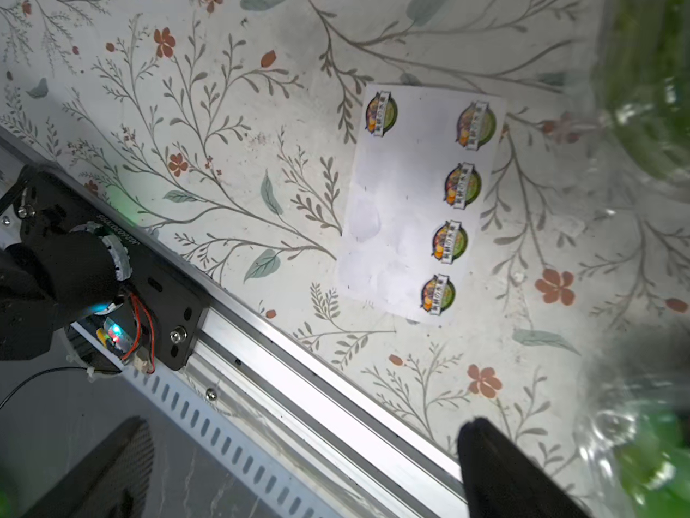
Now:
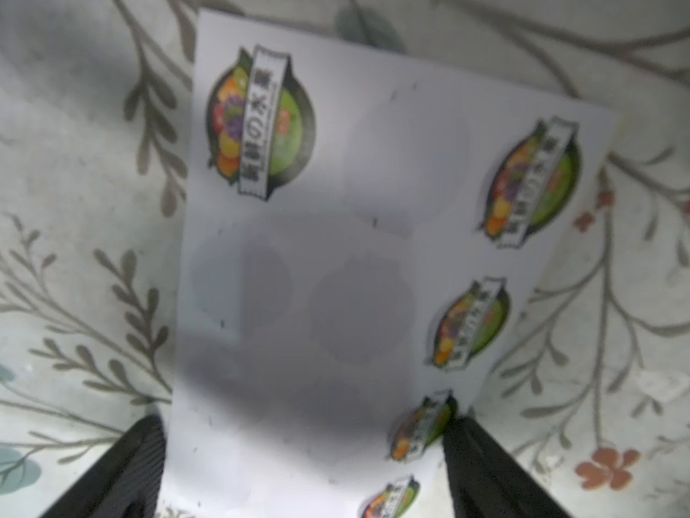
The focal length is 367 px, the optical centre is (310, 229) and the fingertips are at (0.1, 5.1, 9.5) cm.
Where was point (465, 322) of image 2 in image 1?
[459, 183]
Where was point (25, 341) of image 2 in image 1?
[290, 195]
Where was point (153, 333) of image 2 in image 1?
[334, 192]
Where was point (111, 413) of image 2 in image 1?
[312, 232]
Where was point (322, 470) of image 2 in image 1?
[402, 261]
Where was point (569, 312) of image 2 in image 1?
[504, 180]
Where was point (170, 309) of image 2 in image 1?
[342, 181]
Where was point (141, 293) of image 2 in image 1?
[332, 174]
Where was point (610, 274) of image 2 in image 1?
[517, 162]
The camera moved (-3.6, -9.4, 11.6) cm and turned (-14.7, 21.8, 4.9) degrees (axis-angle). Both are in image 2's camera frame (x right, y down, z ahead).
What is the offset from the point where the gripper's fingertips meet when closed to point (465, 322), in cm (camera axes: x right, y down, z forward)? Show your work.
In image 1: (459, 183)
Lens distortion: small
Without the rotation = (459, 183) rotated by (14.7, -21.8, -4.9) degrees = (308, 82)
Parallax in y = 82 - 322 = -240 px
Pixels from centre = 82 - 229 = -147 px
Depth = (focal length × move down - pixels from centre × move ahead) / parallax = (367 × (-9.4) - (-147) × 11.6) / (-240) = (-3449.8 - (-1705.2)) / (-240) = -1744.6 / (-240) = 7.3 cm
Right of the camera = (x - centre x) × depth / focal length = (465 - 310) × 7.3 / 367 = 3.1 cm
Down from the camera = (y - centre y) × depth / focal length = (322 - 229) × 7.3 / 367 = 1.8 cm
From the fingertips = (right, down, depth) - fingertips = (3.1, 1.8, 7.3) - (0.1, 5.1, 9.5) = (3.0, -3.3, -2.2) cm
Between the fingers? no
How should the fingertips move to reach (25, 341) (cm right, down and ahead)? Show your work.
In image 1: (290, 195)
Lens distortion: small
Without the rotation = (290, 195) rotated by (14.7, -21.8, -4.9) degrees = (124, 94)
Parallax in y = 94 - 341 = -247 px
Pixels from centre = 94 - 229 = -135 px
Depth = (focal length × move down - pixels from centre × move ahead) / parallax = (367 × (-9.4) - (-135) × 11.6) / (-247) = (-3449.8 - (-1566)) / (-247) = -1883.8 / (-247) = 7.6 cm
Right of the camera = (x - centre x) × depth / focal length = (25 - 310) × 7.6 / 367 = -5.9 cm
Down from the camera = (y - centre y) × depth / focal length = (341 - 229) × 7.6 / 367 = 2.3 cm
From the fingertips = (right, down, depth) - fingertips = (-5.9, 2.3, 7.6) - (0.1, 5.1, 9.5) = (-6.0, -2.8, -1.9) cm
Between the fingers? no
